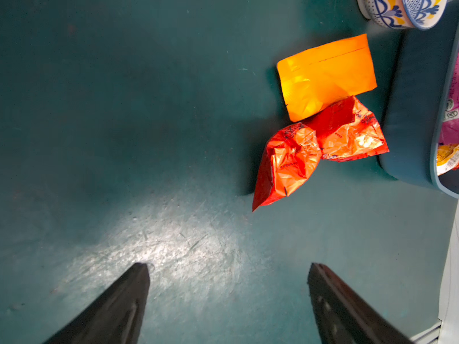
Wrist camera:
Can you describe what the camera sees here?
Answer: A dark green surface fills most of the view, with a shiny crumpled wrapper and a flat rectangular piece lying on it. A patterned ceramic item and part of a dark blue container holding colourful things are at the upper right. Two dark gripper fingers reach in from the bottom edge.
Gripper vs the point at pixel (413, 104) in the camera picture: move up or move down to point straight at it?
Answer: Up.
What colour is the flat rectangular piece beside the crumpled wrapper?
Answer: Orange
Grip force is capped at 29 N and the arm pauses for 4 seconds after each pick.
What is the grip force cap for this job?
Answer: 29 N
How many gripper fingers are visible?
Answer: Two gripper fingers are visible.
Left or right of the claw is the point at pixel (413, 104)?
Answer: Right.
